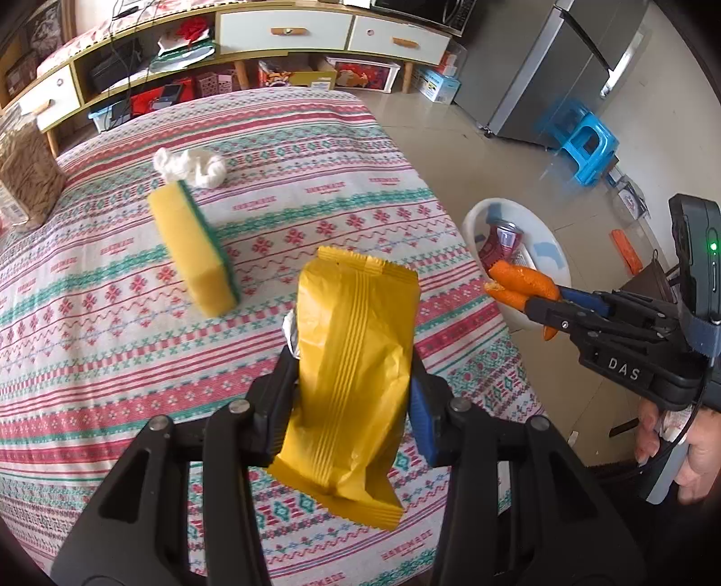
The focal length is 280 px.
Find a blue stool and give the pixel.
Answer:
(586,149)

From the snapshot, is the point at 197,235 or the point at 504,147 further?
the point at 504,147

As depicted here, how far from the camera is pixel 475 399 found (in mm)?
187

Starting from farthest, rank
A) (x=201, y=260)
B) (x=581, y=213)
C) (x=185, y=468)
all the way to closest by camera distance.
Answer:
(x=581, y=213) > (x=201, y=260) > (x=185, y=468)

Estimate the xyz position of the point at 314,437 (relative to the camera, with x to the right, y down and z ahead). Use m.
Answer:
(-0.012, 0.055, 0.087)

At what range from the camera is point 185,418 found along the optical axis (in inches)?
5.67

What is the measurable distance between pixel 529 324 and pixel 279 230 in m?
0.275

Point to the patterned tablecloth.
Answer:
(113,361)

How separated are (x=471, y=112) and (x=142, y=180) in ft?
4.636

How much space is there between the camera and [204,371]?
0.530 feet

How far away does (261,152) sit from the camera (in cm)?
26.2

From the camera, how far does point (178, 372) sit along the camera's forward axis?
156 mm

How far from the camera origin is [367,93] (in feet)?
3.314

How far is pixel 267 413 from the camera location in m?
0.073

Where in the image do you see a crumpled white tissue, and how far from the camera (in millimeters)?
[192, 167], 205 millimeters

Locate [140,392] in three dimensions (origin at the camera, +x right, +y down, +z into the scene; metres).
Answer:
(-0.145, 0.076, 0.142)

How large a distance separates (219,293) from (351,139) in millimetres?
249

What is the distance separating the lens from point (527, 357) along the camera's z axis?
58.8cm

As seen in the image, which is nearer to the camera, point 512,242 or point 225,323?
point 225,323

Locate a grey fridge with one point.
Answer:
[554, 68]

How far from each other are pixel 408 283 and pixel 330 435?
65 mm

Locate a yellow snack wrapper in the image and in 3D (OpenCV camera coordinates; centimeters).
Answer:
(356, 361), at (0.3, 2.6, 9.2)
